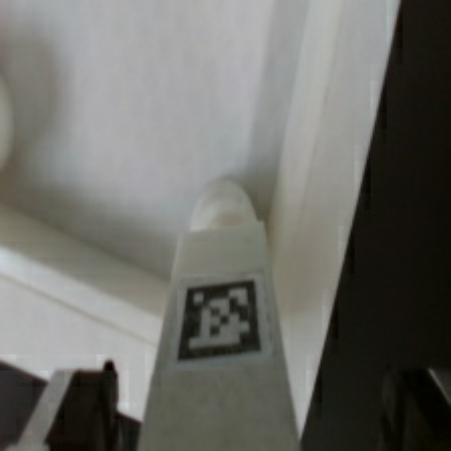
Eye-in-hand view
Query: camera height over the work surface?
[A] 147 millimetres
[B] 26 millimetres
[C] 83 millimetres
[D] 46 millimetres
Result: A
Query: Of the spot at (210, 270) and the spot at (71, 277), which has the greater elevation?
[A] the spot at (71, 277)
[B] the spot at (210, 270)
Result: B
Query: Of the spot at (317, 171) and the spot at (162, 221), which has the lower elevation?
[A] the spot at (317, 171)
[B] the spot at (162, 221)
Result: B
